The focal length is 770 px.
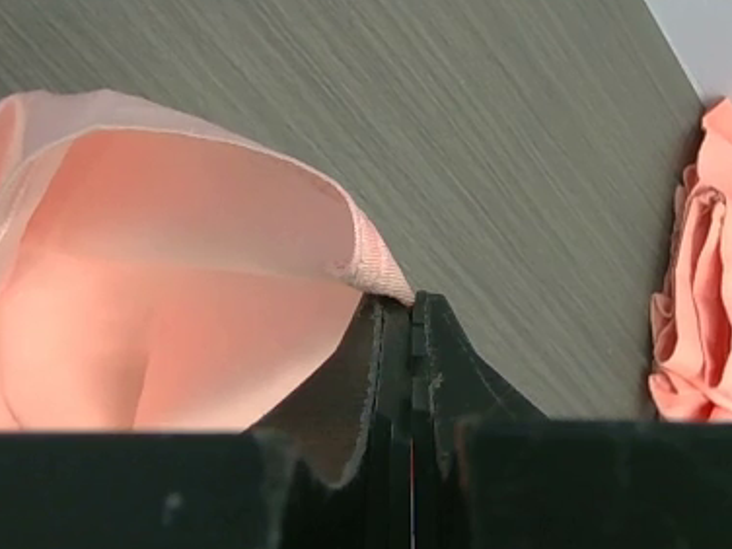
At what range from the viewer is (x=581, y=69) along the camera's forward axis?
58.0 centimetres

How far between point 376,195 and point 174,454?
17.06 inches

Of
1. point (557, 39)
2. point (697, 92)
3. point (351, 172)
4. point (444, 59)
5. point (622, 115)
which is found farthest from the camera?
point (697, 92)

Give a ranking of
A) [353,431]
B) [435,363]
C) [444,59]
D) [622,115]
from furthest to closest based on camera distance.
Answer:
1. [622,115]
2. [444,59]
3. [435,363]
4. [353,431]

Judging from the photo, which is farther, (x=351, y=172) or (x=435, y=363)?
(x=351, y=172)

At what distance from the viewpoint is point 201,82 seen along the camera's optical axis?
1.311 feet

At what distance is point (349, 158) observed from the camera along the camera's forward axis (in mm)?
453

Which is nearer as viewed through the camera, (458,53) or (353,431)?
(353,431)

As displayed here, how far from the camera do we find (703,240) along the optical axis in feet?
2.040

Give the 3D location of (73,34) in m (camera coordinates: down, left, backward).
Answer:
(-0.114, 0.138, -0.362)

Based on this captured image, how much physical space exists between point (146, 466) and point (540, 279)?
1.752 ft

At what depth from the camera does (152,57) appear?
384 millimetres

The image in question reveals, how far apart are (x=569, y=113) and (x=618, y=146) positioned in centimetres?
6.3

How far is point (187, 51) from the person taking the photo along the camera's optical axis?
0.394 m

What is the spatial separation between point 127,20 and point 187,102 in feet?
0.160

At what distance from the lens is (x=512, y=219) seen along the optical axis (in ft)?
1.755

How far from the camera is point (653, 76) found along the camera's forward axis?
2.090 feet

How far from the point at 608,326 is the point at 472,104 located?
8.45 inches

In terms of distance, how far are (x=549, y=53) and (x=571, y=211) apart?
12.1 centimetres

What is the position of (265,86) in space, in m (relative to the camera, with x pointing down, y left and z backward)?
(-0.104, 0.055, -0.421)

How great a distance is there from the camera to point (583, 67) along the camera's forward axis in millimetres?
581

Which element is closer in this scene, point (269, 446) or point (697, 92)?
point (269, 446)

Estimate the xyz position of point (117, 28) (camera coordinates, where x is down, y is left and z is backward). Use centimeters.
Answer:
(-12.1, 12.1, -37.4)
